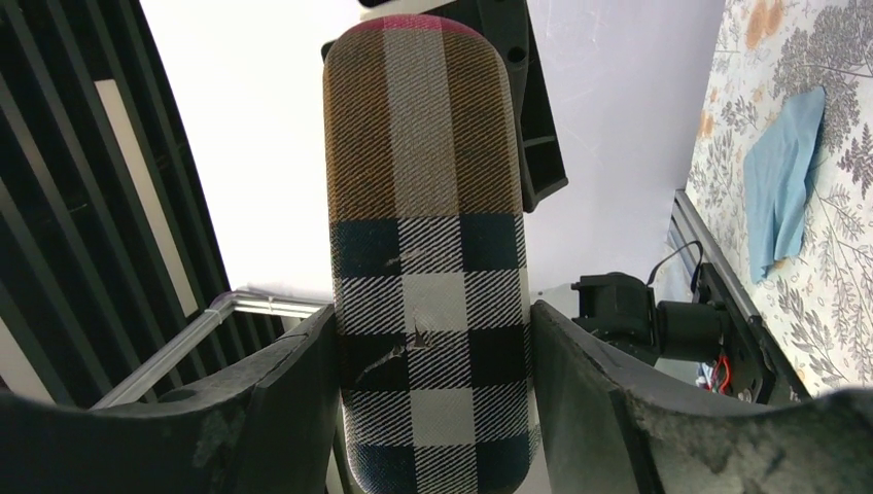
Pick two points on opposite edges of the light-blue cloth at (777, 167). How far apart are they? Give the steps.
Real size: about 15.3 cm
Endpoints: (760, 280), (789, 98)
Size in pixels = sqrt((789 - 760)^2 + (280 - 98)^2) = 184 px
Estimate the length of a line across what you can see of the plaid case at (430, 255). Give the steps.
Real size: about 5.5 cm
Endpoints: (333, 263), (524, 249)
Size in pixels = sqrt((524 - 333)^2 + (263 - 249)^2) = 192 px
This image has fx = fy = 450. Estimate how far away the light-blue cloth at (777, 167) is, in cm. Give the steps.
Depth = focal length * real size / size in pixels = 450 * 15.3 / 184 = 37.4 cm
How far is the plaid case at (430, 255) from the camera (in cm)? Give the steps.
Depth = focal length * real size / size in pixels = 450 * 5.5 / 192 = 12.9 cm
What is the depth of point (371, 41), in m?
0.126
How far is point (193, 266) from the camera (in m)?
2.388
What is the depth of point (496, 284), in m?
0.125
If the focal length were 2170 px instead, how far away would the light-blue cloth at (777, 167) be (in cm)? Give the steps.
Depth = focal length * real size / size in pixels = 2170 * 15.3 / 184 = 180.4 cm
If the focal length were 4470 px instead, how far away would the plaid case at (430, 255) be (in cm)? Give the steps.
Depth = focal length * real size / size in pixels = 4470 * 5.5 / 192 = 128.0 cm
